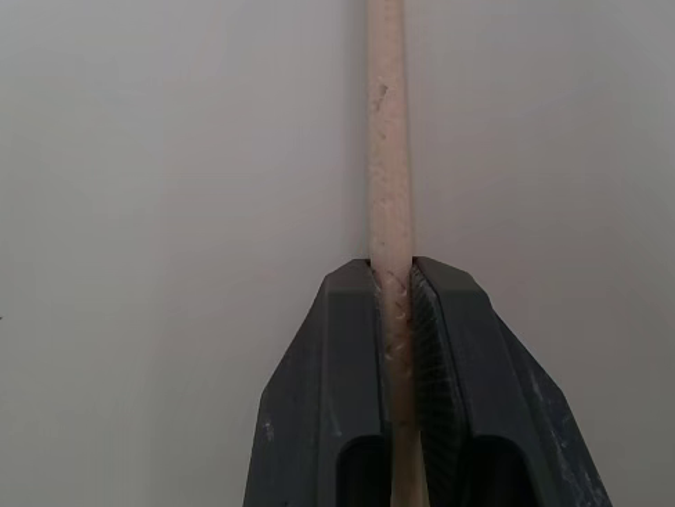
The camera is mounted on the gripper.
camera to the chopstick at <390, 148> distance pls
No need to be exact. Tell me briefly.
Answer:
It's roughly 10cm from the lens.
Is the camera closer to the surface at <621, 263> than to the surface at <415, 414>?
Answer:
no
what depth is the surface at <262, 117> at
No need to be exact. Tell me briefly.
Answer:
The depth is 12cm.
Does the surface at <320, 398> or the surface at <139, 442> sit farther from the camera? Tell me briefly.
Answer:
The surface at <139, 442>, by depth.
